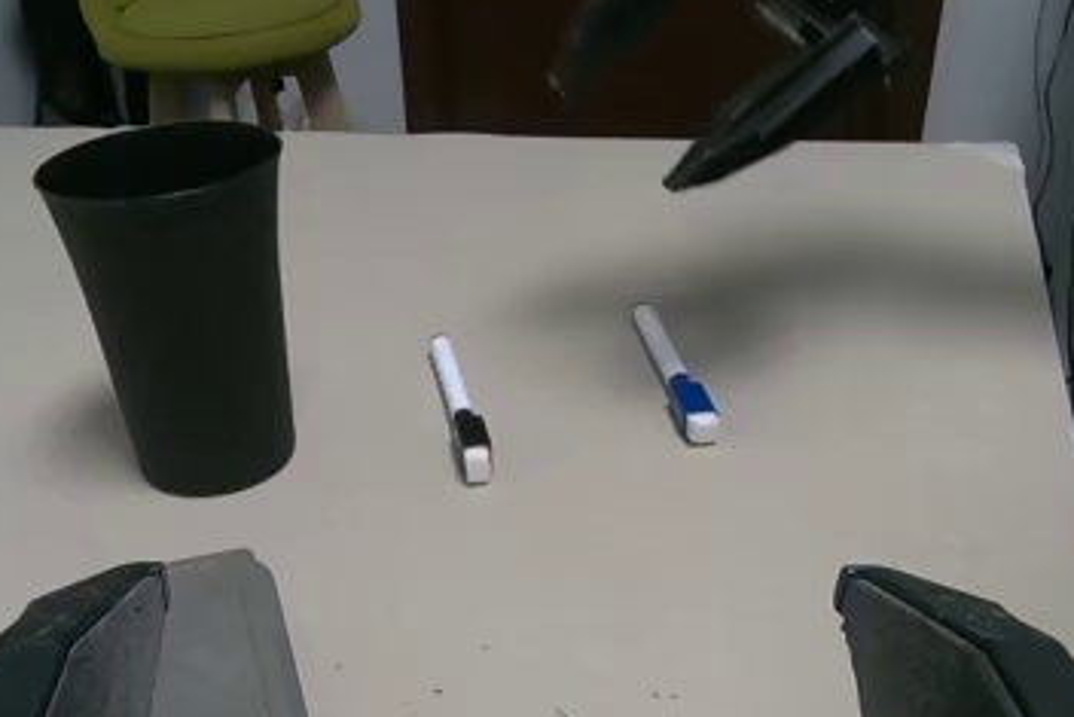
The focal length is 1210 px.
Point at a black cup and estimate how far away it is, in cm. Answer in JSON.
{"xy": [163, 208], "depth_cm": 36.0}
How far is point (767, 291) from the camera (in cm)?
52.9
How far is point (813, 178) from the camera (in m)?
0.63
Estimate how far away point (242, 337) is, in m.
0.40
